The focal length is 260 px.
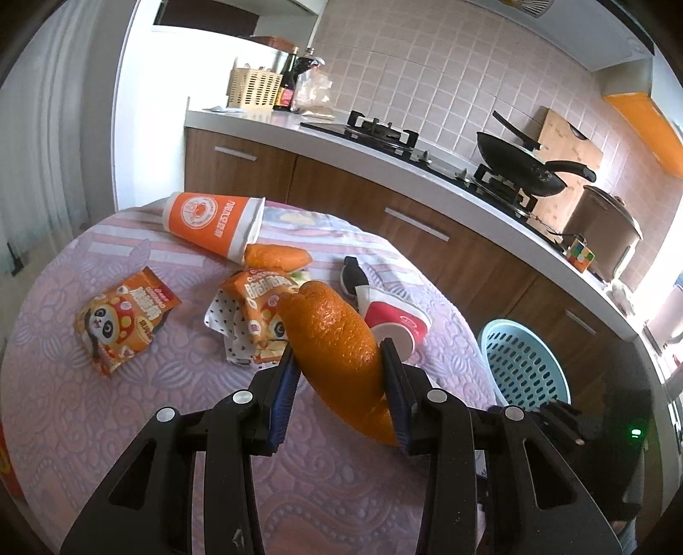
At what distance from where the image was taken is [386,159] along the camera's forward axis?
47.0 cm

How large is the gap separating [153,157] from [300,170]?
43.2 cm

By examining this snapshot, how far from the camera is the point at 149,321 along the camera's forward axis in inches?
7.04

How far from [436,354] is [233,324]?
0.216 m

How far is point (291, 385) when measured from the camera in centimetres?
9.6

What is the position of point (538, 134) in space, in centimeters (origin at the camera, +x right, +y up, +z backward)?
(75.6, 57.3, -68.3)

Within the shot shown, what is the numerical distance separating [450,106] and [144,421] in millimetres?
1155

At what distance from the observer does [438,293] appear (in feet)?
1.240

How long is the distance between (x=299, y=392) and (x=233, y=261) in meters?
0.169

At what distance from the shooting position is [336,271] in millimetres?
337

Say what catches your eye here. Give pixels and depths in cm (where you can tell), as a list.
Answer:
- tipped orange cup (214, 222): 26.0 cm
- red paper cup (393, 320): 24.6 cm
- panda-printed snack bag (124, 316): 16.7 cm
- round tabletop (128, 410)

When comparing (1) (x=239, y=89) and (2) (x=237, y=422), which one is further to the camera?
(1) (x=239, y=89)

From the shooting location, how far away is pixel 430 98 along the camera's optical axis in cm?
79.1

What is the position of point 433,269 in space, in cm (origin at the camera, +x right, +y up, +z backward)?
(19.8, 2.9, -55.5)

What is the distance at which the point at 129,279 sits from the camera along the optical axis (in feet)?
0.654

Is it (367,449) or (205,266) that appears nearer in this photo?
(367,449)

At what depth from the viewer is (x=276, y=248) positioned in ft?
0.922

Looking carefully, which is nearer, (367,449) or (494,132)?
(367,449)
